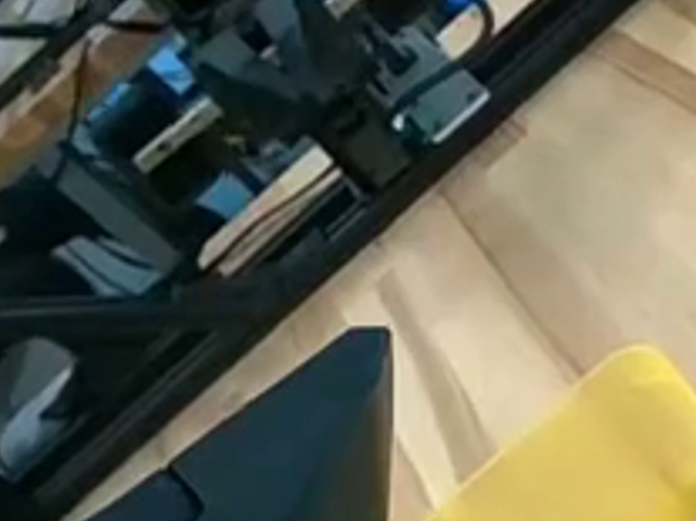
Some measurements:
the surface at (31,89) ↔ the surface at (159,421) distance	109.6 cm
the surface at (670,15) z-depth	68.9 cm
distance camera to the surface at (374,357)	9.9 cm
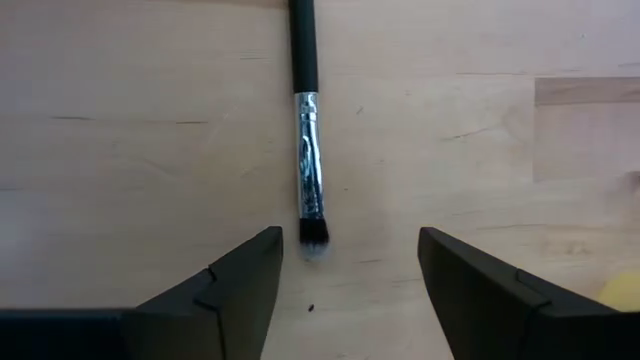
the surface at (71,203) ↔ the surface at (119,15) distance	5.5 cm
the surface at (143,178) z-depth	9.6 cm
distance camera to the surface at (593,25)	13.5 cm
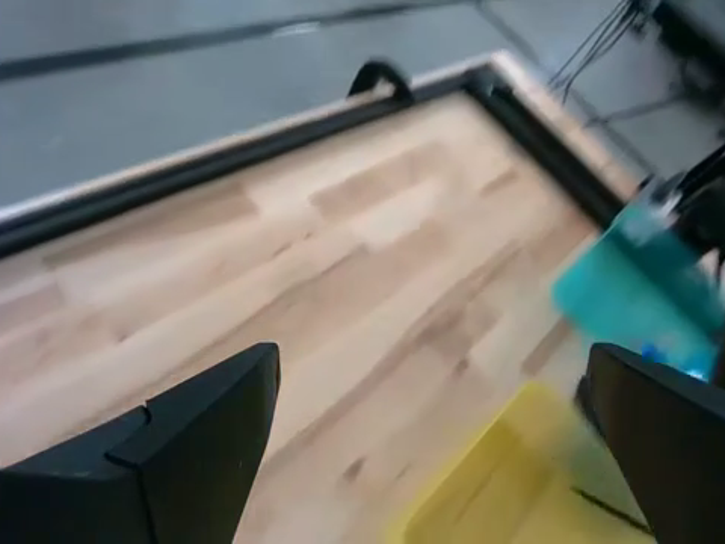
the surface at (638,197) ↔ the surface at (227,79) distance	160.5 cm
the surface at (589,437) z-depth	38.1 cm
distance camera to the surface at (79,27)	174.7 cm
